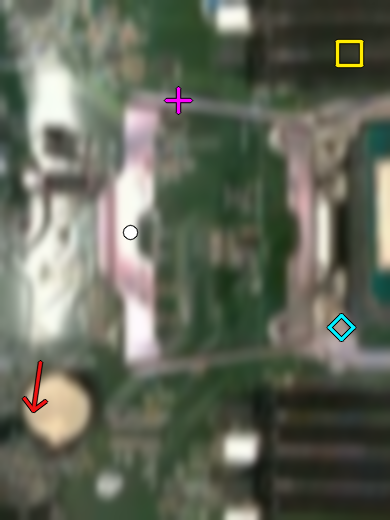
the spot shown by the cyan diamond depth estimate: 17 centimeters
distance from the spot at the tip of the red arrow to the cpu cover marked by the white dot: 6 centimeters
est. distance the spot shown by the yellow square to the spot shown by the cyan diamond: 8 centimeters
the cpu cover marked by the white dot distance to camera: 18 centimeters
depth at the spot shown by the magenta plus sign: 18 centimeters
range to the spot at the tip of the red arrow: 19 centimeters
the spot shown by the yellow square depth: 18 centimeters
